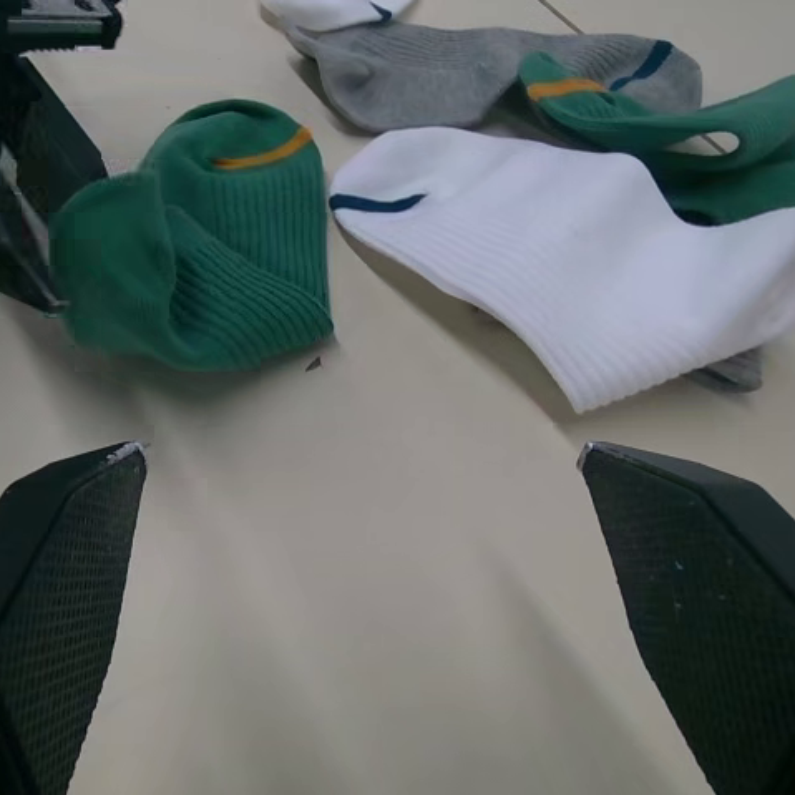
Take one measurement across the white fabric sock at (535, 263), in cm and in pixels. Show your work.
Real size: about 16.5 cm
Opposite edges: (332, 205), (780, 334)
Apparent size = sqrt((780 - 332)^2 + (334 - 205)^2) = 466 px
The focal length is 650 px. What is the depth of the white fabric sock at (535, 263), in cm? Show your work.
Distance from the camera = focal length * real size / apparent size = 650 * 16.5 / 466 = 23.0 cm
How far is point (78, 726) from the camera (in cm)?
7.5
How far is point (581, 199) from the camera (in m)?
0.242
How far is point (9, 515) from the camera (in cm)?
7.1
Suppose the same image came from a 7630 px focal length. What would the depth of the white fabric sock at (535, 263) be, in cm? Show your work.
Distance from the camera = focal length * real size / apparent size = 7630 * 16.5 / 466 = 270.2 cm
